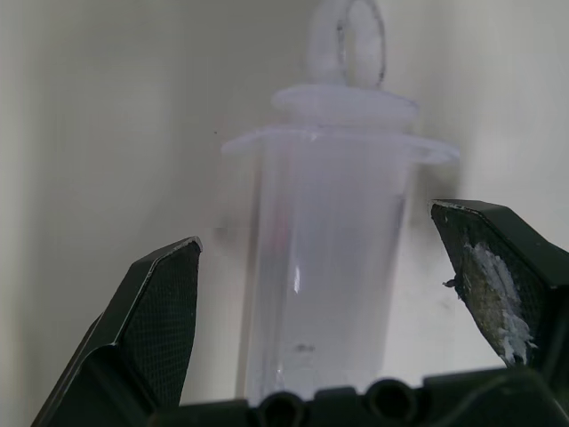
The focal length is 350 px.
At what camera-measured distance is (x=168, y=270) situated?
0.263ft

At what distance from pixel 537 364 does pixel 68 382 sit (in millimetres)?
81

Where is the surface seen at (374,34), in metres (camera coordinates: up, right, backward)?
(0.051, 0.027, -0.100)

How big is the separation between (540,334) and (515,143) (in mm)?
65

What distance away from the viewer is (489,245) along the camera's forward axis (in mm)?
73

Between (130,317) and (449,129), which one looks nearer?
(130,317)

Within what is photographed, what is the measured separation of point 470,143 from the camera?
0.342ft

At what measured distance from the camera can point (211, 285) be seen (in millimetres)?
116

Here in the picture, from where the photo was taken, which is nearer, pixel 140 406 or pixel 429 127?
pixel 140 406

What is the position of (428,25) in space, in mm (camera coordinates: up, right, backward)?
(55, 44, -103)

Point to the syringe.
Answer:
(324, 268)

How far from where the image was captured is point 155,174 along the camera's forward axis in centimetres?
11.2

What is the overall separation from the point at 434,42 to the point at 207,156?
0.076m

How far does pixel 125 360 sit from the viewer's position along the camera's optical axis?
6.1 cm

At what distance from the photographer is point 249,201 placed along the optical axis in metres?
0.111

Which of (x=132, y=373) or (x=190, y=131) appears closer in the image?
(x=132, y=373)

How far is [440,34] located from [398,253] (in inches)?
2.62

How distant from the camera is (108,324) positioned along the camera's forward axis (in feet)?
0.207
